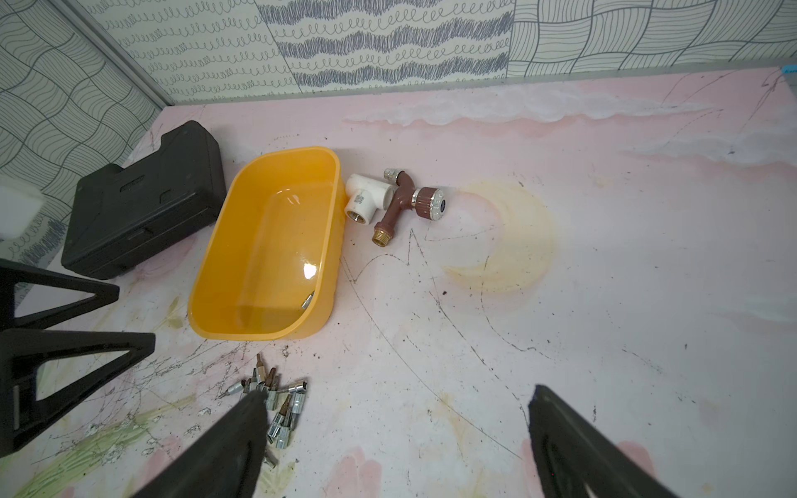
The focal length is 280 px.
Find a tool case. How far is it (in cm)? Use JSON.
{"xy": [139, 206], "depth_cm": 41.7}
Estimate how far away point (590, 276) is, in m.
0.301
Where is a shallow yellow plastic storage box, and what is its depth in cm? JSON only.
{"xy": [272, 256], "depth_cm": 40.2}
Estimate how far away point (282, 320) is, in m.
0.354
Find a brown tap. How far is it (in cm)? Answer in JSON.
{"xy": [424, 199], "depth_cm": 34.7}
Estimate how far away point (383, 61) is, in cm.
50.6
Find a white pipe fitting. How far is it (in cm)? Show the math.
Position in the image: (369, 192)
Edges: (348, 196), (387, 207)
Span in pixels = √((387 − 348)² + (207 − 196)²) = 41 px
Real span ≈ 5.4 cm
Depth = focal length × real span / span in pixels = 280 × 5.4 / 41 = 36.9 cm
